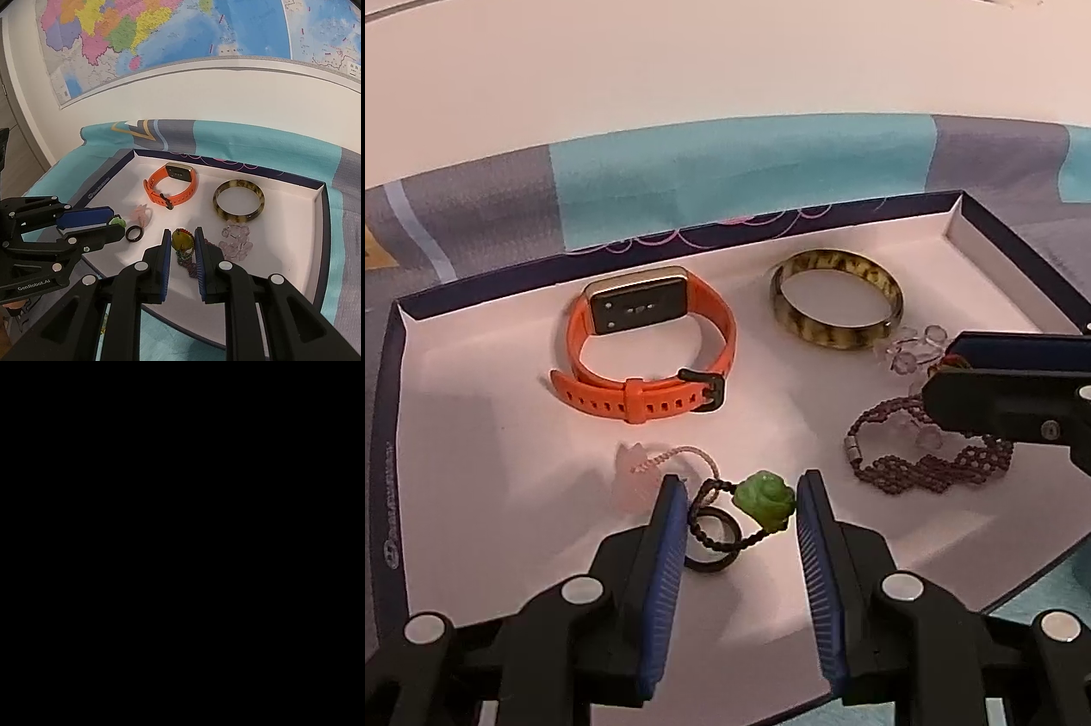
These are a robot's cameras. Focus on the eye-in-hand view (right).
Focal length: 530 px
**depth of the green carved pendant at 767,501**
120 millimeters

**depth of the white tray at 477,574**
146 millimeters

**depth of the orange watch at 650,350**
216 millimeters

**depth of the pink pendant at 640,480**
173 millimeters

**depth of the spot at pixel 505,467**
175 millimeters

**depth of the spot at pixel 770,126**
294 millimeters

